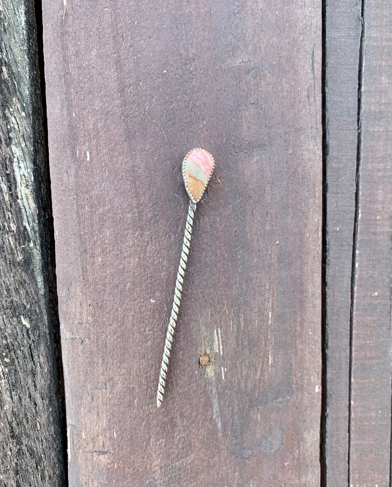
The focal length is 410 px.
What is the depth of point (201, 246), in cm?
19.4
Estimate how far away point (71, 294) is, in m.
0.195
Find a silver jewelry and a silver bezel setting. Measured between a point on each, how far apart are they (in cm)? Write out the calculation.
Silver jewelry: pixel (195, 191), depth ≈ 18.7 cm
Silver bezel setting: pixel (184, 175), depth ≈ 18.5 cm
Gap in the image plane ≈ 0.9 cm
Depth gap = 18.7 - 18.5 = 0.2 cm
Straight-line distance = √(gap in the image plane² + depth gap²) = √(0.9² + 0.2²) = 0.9 cm
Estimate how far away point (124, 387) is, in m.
0.196
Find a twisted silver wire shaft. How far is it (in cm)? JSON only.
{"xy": [175, 303], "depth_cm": 19.1}
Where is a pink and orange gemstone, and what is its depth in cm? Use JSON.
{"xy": [197, 172], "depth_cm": 18.3}
